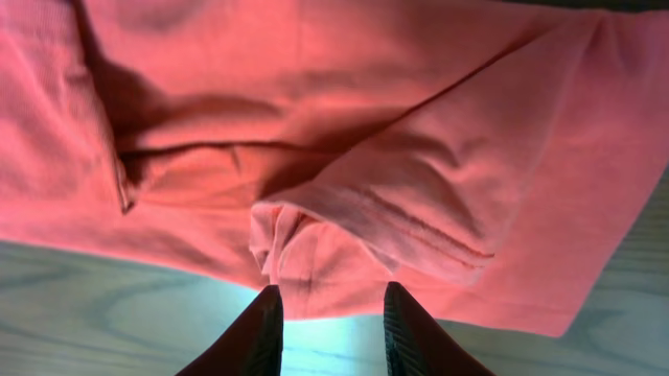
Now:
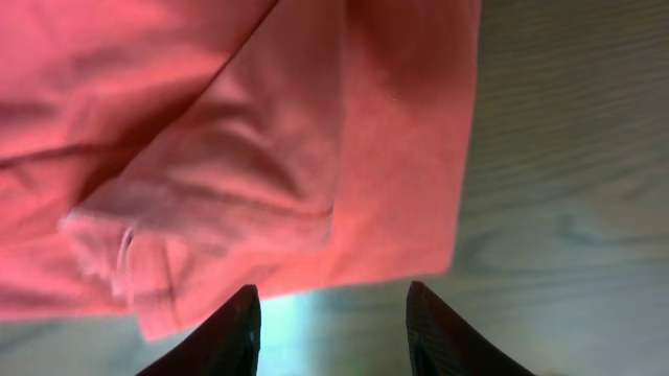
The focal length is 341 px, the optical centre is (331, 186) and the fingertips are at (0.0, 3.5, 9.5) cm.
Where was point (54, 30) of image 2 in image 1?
[301, 50]
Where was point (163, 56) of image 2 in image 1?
[381, 86]
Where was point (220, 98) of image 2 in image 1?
[417, 130]
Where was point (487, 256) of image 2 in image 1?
[602, 334]
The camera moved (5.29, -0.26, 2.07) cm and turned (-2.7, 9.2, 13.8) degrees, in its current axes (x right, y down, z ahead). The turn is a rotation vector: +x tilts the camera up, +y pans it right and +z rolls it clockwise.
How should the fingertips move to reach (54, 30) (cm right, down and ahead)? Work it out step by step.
Match in image 1: (301, 50)
Lens distortion: small
With the camera's turn undone = (301, 50) rotated by (2.7, -9.2, -13.8) degrees = (208, 44)
Disparity in x = 208 - 54 = 154 px
Pixels from centre = 208 - 331 = -123 px
Depth = (focal length * move right - pixels from centre * move ahead) / disparity = (341 * 5.29 - (-123) * 2.07) / 154 = (1803.89 - (-254.61)) / 154 = 2058.5 / 154 = 13.4 cm
Right of the camera ~ -11.1 cm
Down from the camera ~ -6.2 cm
Offset = (right, down, depth) - fingertips = (-11.1, -6.2, 13.4) - (0.0, 3.5, 9.5) = (-11.1, -9.7, 3.9) cm
Between the fingers? no
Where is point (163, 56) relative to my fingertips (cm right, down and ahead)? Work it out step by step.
Match in image 1: (381, 86)
Lens distortion: small
With the camera's turn undone = (381, 86) rotated by (2.7, -9.2, -13.8) degrees = (299, 66)
Disparity in x = 299 - 163 = 136 px
Pixels from centre = 299 - 331 = -32 px
Depth = (focal length * move right - pixels from centre * move ahead) / disparity = (341 * 5.29 - (-32) * 2.07) / 136 = (1803.89 - (-66.24)) / 136 = 1870.13 / 136 = 13.8 cm
Right of the camera = (x - centre x) * depth / focal length = (163 - 331) * 13.8 / 341 = -6.8 cm
Down from the camera = (y - centre y) * depth / focal length = (56 - 186) * 13.8 / 341 = -5.3 cm
Offset = (right, down, depth) - fingertips = (-6.8, -5.3, 13.8) - (0.0, 3.5, 9.5) = (-6.8, -8.8, 4.3) cm
Between the fingers? no
